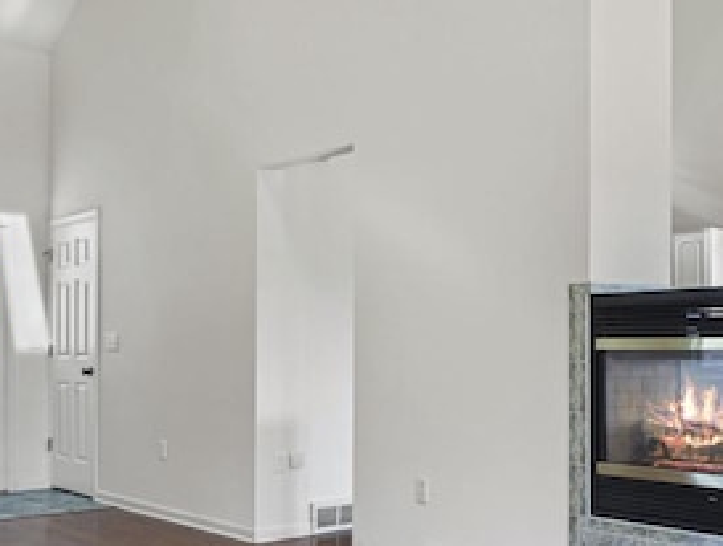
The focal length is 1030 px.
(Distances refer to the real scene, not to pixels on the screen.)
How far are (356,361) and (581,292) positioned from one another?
55.6 inches

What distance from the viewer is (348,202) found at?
6275 mm

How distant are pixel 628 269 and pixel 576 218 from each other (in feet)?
1.04

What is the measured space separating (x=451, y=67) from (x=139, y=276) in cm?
306

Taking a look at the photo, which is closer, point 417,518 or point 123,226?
point 417,518

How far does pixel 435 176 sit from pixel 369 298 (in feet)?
2.36

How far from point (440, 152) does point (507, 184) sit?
44 cm

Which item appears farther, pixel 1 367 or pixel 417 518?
pixel 1 367

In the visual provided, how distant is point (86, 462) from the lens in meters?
7.43

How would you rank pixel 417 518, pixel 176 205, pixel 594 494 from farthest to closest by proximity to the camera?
pixel 176 205 → pixel 417 518 → pixel 594 494

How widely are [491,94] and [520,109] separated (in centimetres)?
19

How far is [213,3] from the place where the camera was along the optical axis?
634 centimetres

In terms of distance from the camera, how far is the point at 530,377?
4184 mm

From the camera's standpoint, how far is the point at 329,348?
6.14 metres

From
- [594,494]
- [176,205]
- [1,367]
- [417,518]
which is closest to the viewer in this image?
[594,494]

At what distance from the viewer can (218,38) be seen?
627 centimetres

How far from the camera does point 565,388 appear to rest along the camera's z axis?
4029 millimetres

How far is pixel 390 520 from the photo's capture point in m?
4.81

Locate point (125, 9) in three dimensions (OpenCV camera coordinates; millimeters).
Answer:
(-1612, -1786, 7242)

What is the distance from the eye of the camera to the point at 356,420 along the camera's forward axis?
501 cm

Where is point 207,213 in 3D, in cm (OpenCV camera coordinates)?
(-92, -35, 625)

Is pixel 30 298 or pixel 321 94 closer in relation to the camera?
pixel 321 94

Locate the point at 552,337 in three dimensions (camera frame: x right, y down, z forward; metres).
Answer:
(0.76, 0.26, 4.11)
